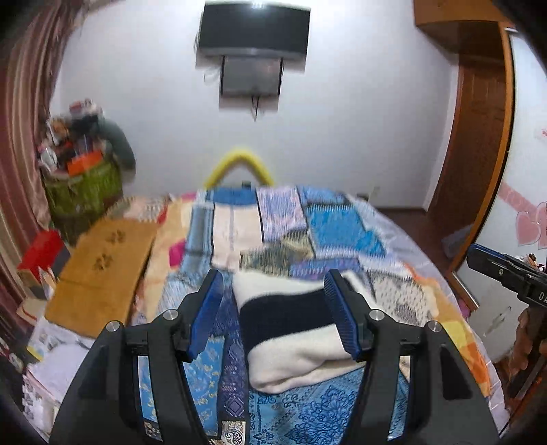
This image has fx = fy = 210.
Input: Guess how far point column 203, row 101 is from the lens.
Options: 1.23 m | 2.70 m | 5.91 m | 0.56 m
Output: 1.23 m
Input: Work out how far point column 196, row 219 is from the camera's viewpoint.
Options: 1.23 m | 0.70 m
Output: 0.70 m
Input: Kindly provide the distance between point column 293, row 369 and point column 196, row 219.
Options: 0.59 m | 1.33 m | 0.89 m
Output: 0.59 m
Input: How far back from the lens is point column 333, row 63?
Options: 0.29 m | 0.59 m | 2.47 m | 1.21 m
Output: 1.21 m
Input: Answer this for the image: point column 404, row 185 closer to the camera than point column 182, row 276?
Options: Yes | No
Output: No
Input: Need to know the nearer one: point column 429, row 148 or point column 293, row 369.
Options: point column 429, row 148 | point column 293, row 369
Output: point column 293, row 369
